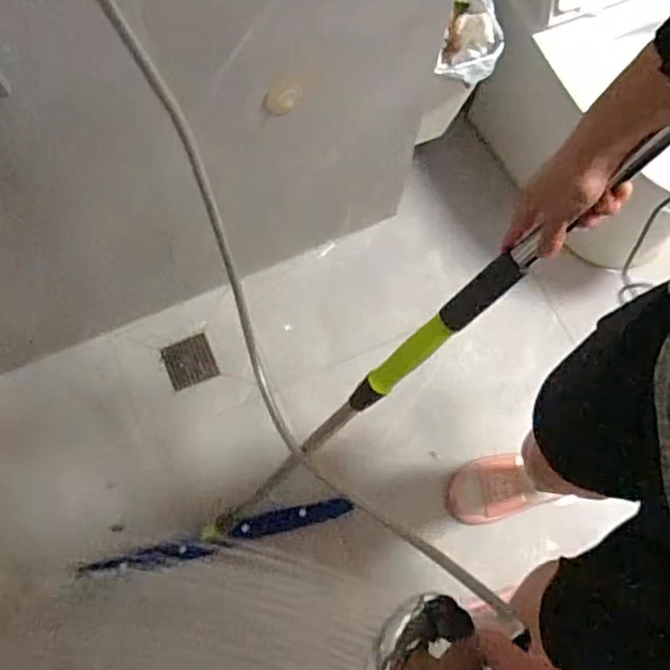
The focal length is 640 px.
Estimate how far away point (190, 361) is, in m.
1.361
